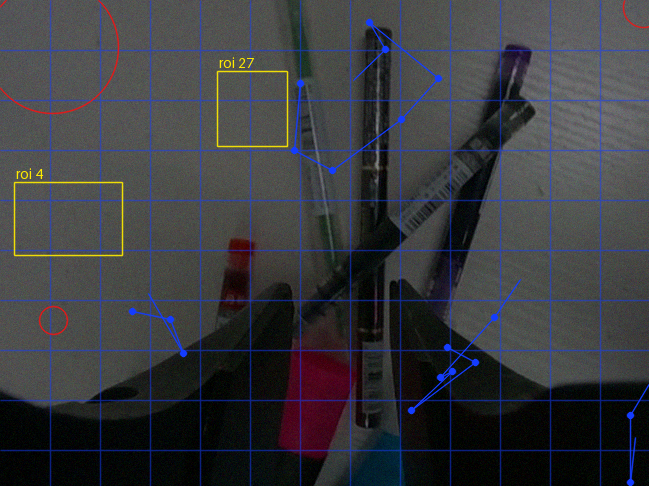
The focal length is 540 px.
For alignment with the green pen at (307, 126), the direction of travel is left.
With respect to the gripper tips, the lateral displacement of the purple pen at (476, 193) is 2 inches to the right.
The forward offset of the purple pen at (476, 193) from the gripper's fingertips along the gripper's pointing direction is 2 inches.
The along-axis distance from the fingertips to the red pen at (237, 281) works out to 1 inch.
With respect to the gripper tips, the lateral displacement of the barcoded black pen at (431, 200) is 1 inch to the right.
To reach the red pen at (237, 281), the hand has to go left.
